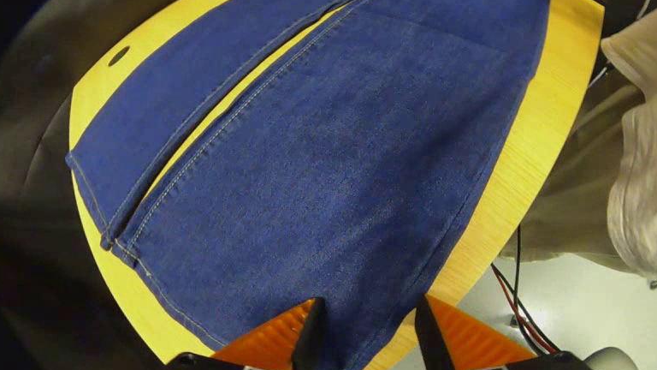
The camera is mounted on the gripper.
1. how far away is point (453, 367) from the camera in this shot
6.5cm.
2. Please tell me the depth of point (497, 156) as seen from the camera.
13.9cm.
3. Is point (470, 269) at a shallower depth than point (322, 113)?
Yep.
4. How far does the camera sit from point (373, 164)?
15.4cm.
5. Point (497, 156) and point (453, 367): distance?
13.1cm.
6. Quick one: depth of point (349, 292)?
13.7cm.
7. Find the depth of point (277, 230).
15.3cm.
